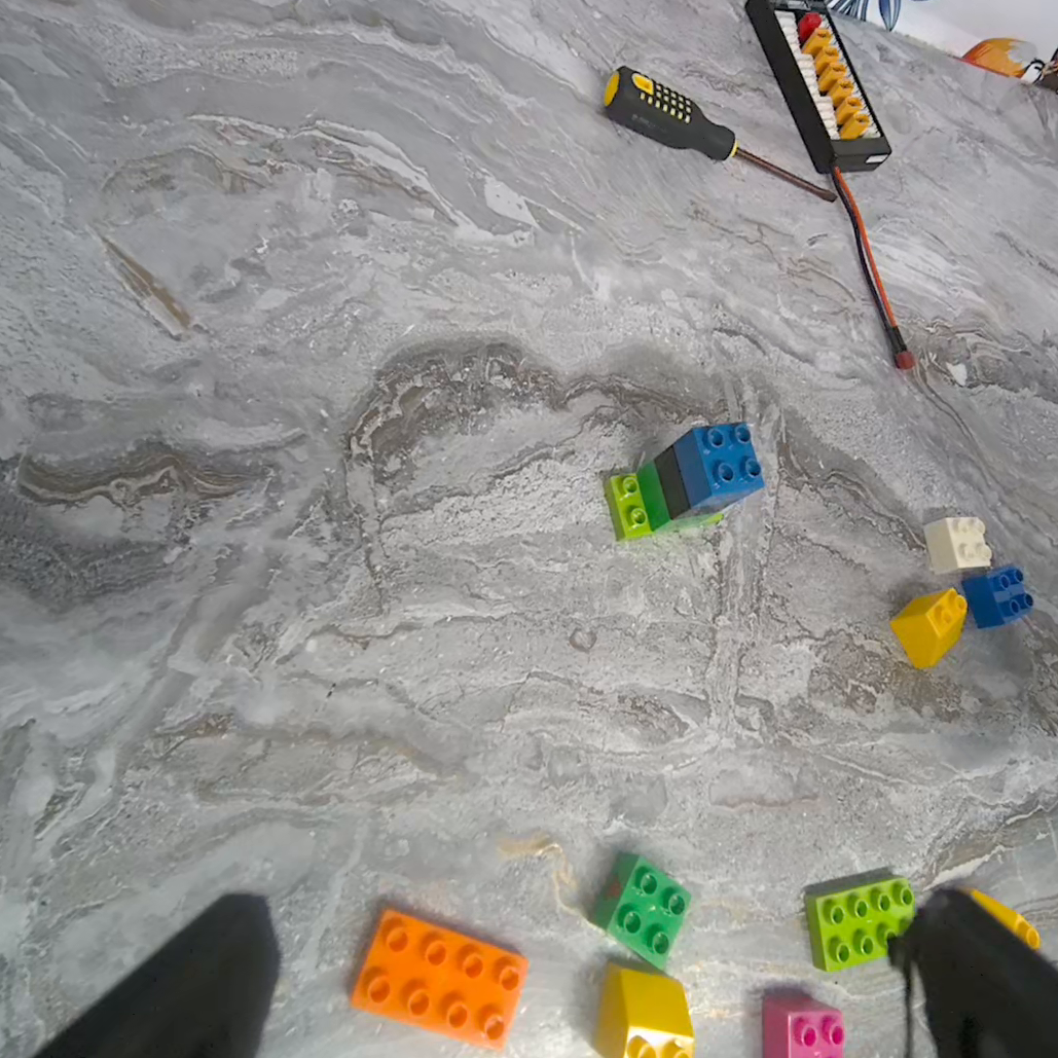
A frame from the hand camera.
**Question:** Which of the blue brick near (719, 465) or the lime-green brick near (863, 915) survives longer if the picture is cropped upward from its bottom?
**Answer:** the blue brick

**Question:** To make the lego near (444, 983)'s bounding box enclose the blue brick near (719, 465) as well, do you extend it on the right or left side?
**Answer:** right

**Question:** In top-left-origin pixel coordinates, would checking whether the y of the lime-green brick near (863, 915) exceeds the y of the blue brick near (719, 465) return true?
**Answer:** yes

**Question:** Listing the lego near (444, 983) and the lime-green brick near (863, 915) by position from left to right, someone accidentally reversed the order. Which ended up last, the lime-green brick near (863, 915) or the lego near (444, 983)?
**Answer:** the lego

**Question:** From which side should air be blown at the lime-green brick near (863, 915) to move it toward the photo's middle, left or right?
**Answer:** right

